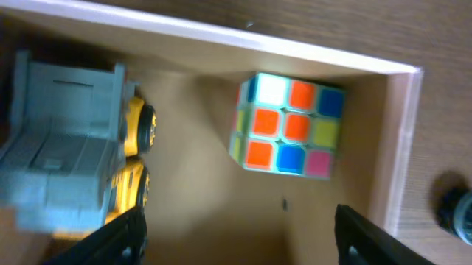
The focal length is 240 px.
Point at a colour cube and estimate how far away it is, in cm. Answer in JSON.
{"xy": [289, 111], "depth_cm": 14.1}
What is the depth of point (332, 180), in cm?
15.0
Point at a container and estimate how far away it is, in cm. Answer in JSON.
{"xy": [189, 58], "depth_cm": 12.7}
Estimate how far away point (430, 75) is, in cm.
22.8
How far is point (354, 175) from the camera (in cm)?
13.1
